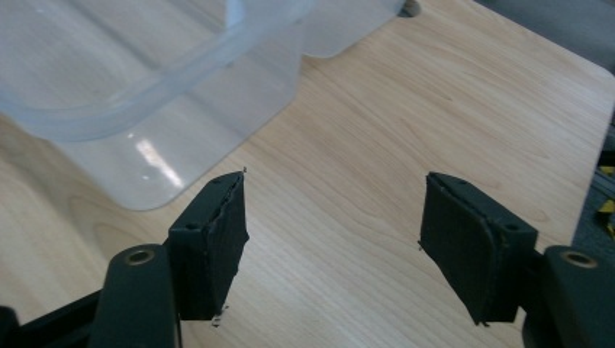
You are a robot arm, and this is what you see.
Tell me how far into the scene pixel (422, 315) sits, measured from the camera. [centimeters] Pixel (422, 315) sits about 19.9 cm away.
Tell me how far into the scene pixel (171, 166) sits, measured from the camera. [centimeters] Pixel (171, 166) sits about 22.9 cm away.
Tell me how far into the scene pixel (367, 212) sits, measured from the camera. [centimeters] Pixel (367, 212) sits about 23.1 cm away.
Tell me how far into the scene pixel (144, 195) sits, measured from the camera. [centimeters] Pixel (144, 195) sits about 21.6 cm away.
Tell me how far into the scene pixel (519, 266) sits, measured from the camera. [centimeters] Pixel (519, 266) sits about 6.9 cm away.
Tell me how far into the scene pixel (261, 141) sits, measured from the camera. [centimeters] Pixel (261, 141) sits about 25.0 cm away.
